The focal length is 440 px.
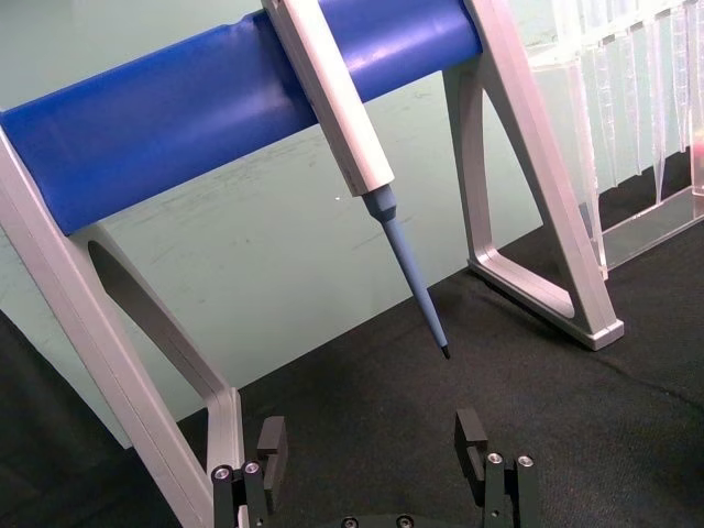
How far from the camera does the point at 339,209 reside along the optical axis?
0.706 metres

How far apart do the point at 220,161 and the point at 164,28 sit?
0.422 metres

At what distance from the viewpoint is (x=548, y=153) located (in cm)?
27.0

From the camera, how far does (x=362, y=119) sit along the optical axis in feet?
0.739

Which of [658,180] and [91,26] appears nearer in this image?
[658,180]

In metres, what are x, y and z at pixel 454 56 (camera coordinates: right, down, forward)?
(0.060, -0.119, 0.256)

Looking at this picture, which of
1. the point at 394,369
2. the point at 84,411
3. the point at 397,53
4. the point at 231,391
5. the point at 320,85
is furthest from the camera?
the point at 84,411

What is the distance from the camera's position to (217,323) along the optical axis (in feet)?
2.269

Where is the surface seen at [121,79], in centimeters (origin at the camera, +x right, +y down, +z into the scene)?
(-12.4, -9.5, 23.0)

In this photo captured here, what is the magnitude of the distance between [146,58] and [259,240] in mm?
448

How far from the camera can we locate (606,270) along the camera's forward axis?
353 millimetres

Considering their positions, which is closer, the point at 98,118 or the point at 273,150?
the point at 98,118

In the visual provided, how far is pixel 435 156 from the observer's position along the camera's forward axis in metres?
0.735

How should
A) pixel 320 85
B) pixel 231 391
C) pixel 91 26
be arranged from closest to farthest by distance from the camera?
pixel 320 85
pixel 231 391
pixel 91 26

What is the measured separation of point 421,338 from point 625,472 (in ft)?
0.584

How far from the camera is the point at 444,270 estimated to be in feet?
2.666

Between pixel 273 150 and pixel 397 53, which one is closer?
pixel 397 53

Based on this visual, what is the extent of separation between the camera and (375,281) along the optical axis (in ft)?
2.530

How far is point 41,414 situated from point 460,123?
0.618m

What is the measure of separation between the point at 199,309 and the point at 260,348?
0.403 ft

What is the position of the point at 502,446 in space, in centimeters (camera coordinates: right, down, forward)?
(9.1, 11.5, 26.3)

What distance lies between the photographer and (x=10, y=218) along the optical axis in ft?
0.718

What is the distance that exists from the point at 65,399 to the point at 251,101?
1.824 ft
